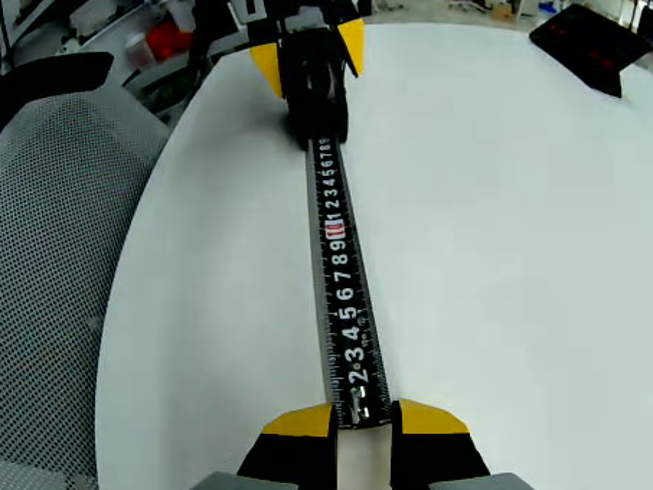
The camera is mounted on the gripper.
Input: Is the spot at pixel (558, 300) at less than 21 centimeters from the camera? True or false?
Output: True
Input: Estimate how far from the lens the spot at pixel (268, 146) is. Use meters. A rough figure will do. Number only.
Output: 0.25
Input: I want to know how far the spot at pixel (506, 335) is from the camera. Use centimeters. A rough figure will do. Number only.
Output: 13
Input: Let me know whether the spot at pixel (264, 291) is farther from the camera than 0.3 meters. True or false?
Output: False
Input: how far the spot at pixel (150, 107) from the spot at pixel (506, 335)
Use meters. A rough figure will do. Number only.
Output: 1.65
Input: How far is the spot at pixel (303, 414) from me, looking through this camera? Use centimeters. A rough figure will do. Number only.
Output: 9
